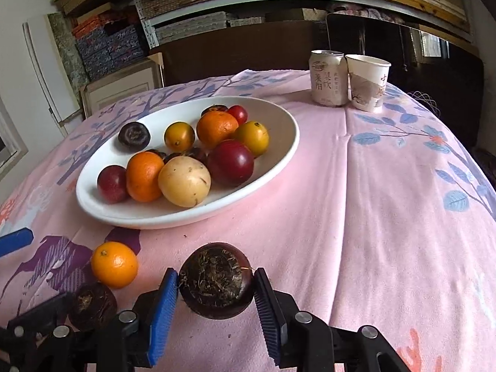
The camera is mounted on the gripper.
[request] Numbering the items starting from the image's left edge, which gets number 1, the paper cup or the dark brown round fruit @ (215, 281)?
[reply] the dark brown round fruit
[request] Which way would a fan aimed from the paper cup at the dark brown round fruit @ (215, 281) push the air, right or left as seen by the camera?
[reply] left
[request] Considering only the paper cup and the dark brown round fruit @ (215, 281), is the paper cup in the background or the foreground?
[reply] the background
